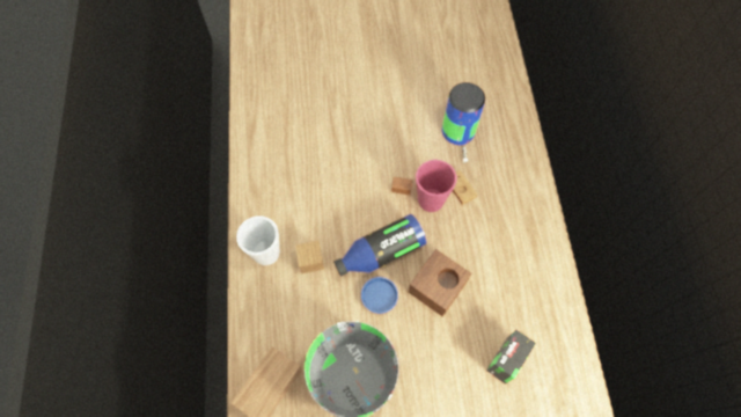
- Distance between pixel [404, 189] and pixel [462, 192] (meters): 0.111 m
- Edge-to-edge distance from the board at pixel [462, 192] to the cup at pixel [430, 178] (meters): 0.018 m
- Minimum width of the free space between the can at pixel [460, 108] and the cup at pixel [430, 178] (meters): 0.093 m
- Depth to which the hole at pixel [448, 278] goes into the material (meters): 0.022 m
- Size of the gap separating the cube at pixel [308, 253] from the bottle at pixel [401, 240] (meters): 0.018 m
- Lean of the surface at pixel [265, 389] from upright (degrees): 90 degrees
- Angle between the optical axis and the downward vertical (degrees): 24 degrees
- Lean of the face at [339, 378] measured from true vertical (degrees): 90 degrees
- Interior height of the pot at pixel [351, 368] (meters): 0.090 m
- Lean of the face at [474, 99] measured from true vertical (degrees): 90 degrees
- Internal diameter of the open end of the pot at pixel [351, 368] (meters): 0.139 m
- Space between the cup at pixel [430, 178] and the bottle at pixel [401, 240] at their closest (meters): 0.033 m
